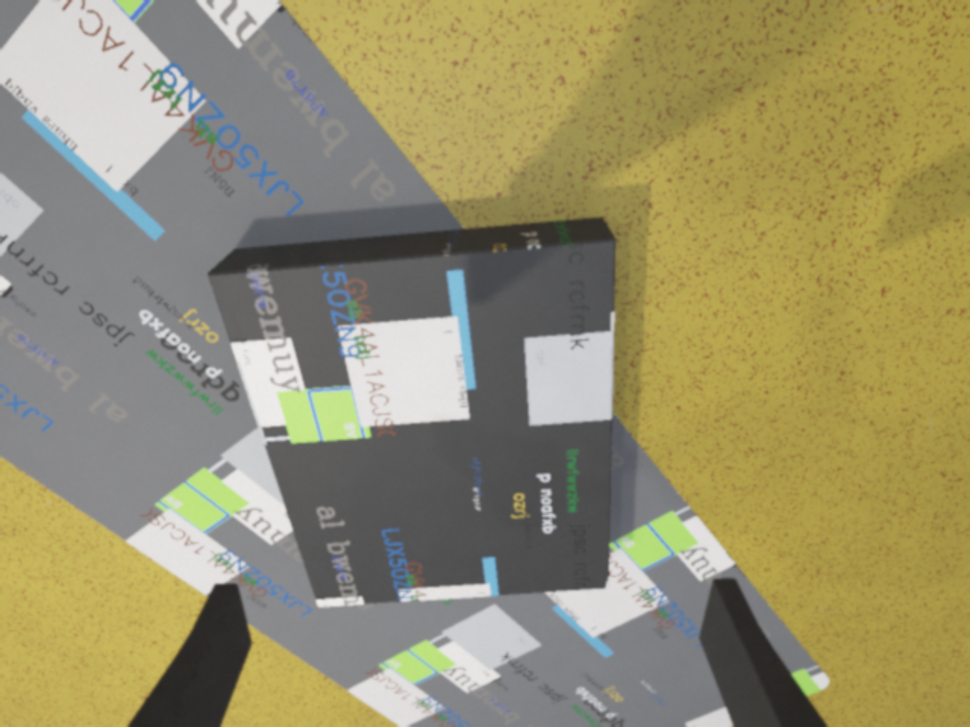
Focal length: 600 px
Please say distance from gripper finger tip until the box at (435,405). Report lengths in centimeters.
10.3 cm.
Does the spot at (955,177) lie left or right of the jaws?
Right.
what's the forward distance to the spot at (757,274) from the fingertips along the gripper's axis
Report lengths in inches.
5.0 in.
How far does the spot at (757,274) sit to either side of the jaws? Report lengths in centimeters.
10.9 cm to the right.
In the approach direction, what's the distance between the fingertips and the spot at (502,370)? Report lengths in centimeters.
10.1 cm.
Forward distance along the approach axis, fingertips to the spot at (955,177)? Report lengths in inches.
4.9 in.
